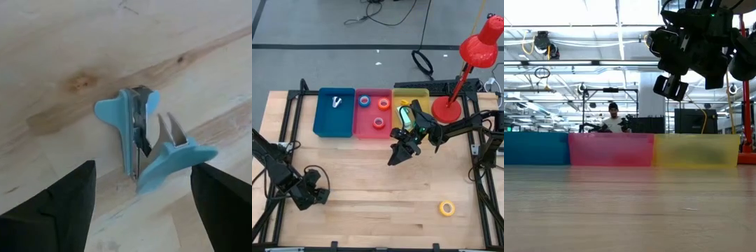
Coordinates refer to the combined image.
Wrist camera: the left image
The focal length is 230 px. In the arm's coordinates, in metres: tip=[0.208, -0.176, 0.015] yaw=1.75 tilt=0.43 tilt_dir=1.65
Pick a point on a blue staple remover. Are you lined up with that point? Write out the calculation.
Blue staple remover: at (141, 140)
Where the gripper would land: (141, 167)
Gap right in the picture ≈ 0.007 m
Gap up in the picture ≈ 0.008 m
Picture right, in the arm's axes = (cos(yaw), sin(yaw)) = (cos(1.75), sin(1.75)) = (-0.178, 0.984)
Picture up, in the arm's axes = (-sin(yaw), cos(yaw)) = (-0.984, -0.178)
Move = gap right · picture right + gap up · picture up = 0.007 · (-0.178, 0.984) + 0.008 · (-0.984, -0.178) = (-0.009, 0.005) m
New position = tip + move = (0.208, -0.176) + (-0.009, 0.005) = (0.199, -0.171) m
Distance to move = √((-0.009)² + 0.005²) = 0.010 m
Lined up (within 0.02 m)? 0.010 < 0.02, so yes
